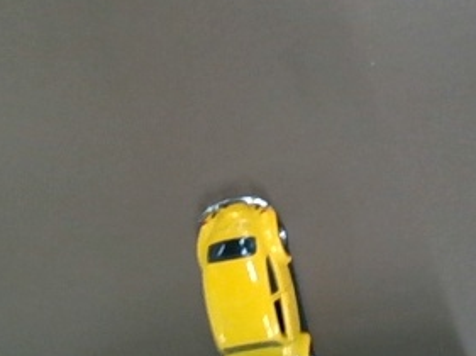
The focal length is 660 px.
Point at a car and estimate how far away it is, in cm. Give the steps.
Location: (254, 302)
Opposite edges: (207, 312), (296, 291)
Apparent size = √((296 - 207)² + (312 - 291)²) = 91 px
Real size ≈ 4.7 cm
Distance = focal length · real size / apparent size = 660 · 4.7 / 91 = 34.1 cm
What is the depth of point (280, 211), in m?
0.353
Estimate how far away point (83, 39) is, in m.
0.369
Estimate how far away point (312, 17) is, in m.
0.345
